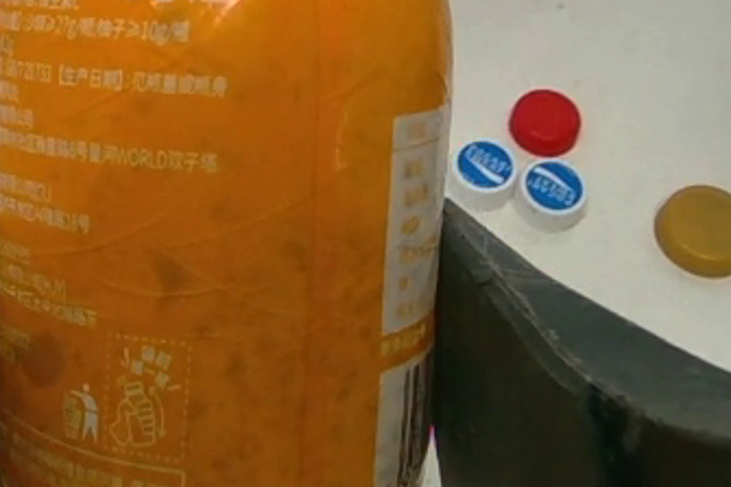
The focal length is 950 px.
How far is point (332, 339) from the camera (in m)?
0.103
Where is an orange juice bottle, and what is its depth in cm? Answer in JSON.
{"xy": [217, 29], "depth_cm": 9.9}
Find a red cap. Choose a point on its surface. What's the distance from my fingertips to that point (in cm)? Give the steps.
Where the fingertips would meet: at (215, 213), depth ≈ 14.9 cm
Red cap: at (544, 116), depth ≈ 43.9 cm
Ahead = object depth - fingertip depth = 43.9 - 14.9 = 29.0 cm
Right of the fingertips ≈ 14.3 cm
Down from the fingertips ≈ -1.2 cm
Distance = sqrt(ahead^2 + right^2 + down^2) = sqrt(29.0^2 + 14.3^2 + (-1.2)^2) = 32.4 cm
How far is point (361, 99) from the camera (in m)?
0.102
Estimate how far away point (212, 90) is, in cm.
9.8
